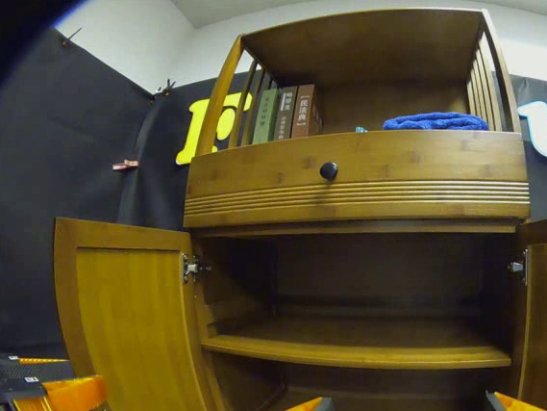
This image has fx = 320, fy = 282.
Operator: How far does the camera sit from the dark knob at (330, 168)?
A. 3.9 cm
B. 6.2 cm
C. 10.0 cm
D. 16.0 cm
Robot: D
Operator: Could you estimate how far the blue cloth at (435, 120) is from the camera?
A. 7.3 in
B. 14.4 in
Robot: A
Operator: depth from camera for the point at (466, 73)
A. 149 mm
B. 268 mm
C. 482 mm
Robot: B
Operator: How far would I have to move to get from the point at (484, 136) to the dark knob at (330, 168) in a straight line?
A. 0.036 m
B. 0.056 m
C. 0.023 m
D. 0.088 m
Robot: D
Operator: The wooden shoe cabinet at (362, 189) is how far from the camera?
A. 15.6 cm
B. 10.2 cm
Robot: A
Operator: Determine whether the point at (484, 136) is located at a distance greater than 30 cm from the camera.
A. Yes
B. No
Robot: B
